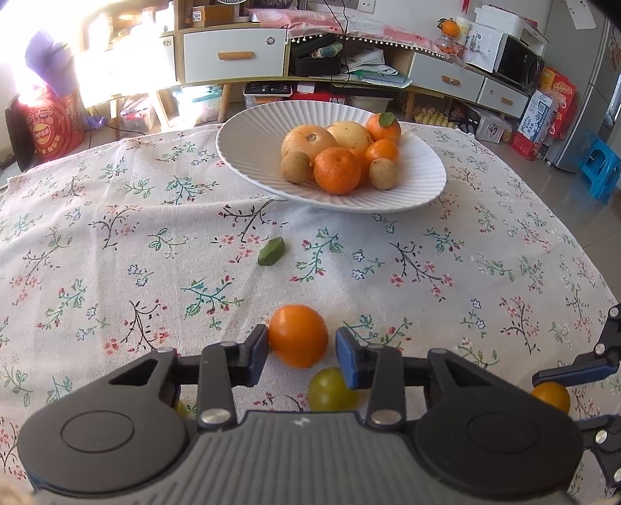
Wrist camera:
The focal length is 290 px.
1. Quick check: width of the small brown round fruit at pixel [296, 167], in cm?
2.4 cm
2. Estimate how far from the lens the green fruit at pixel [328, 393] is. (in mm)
131 mm
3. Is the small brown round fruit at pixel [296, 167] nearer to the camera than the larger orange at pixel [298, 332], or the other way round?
the larger orange
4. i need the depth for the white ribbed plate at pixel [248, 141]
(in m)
0.249 m
